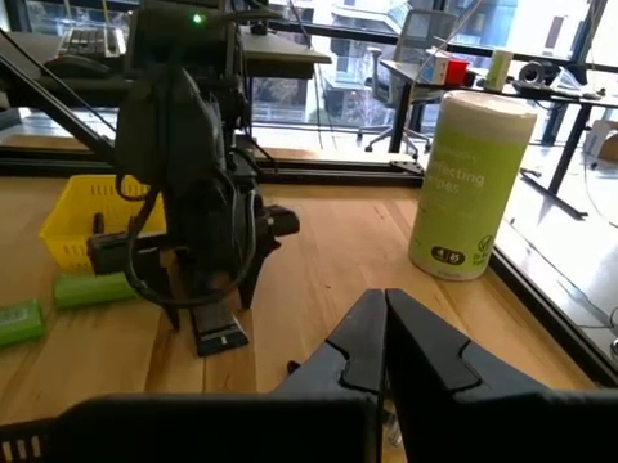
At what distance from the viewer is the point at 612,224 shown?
105.66 inches

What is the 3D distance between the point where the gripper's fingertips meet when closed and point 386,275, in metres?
0.411

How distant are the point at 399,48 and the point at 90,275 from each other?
2.900 meters

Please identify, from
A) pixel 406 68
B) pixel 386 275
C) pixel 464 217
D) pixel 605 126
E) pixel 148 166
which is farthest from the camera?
pixel 605 126

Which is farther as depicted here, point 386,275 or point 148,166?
point 386,275

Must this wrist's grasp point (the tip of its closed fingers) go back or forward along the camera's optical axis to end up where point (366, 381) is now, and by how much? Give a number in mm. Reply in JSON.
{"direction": "back", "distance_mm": 48}

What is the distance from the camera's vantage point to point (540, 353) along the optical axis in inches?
16.07

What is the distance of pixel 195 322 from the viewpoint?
39.8 centimetres

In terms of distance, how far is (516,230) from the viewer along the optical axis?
2484 mm

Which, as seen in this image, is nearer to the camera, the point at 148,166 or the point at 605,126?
the point at 148,166

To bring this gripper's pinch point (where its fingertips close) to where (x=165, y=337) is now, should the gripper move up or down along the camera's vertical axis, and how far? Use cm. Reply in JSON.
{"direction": "down", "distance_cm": 7.9}

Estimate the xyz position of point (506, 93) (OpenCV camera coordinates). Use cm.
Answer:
(112.3, -78.7, 225.9)

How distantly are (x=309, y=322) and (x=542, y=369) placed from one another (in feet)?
0.775

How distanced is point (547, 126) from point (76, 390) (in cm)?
415.4

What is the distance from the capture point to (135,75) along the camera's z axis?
323mm

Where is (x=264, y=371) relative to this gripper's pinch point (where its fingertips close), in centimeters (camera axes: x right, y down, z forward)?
(-5.9, 10.3, 26.0)

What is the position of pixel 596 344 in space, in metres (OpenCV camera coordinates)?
(0.299, 0.117, 0.403)

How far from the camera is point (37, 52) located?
1.015 m

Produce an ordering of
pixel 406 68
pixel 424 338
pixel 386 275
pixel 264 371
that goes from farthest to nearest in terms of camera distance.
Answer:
pixel 406 68 → pixel 386 275 → pixel 264 371 → pixel 424 338

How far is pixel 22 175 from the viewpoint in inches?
25.81

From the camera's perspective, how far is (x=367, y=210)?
0.663m

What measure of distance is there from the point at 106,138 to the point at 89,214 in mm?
168

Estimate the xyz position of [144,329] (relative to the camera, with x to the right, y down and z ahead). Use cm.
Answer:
(-15.1, 9.1, 40.1)

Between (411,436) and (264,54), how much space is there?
1.119 metres

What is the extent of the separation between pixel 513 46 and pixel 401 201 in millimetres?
3502

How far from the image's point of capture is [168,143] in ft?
0.911

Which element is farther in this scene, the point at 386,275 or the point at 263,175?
the point at 263,175
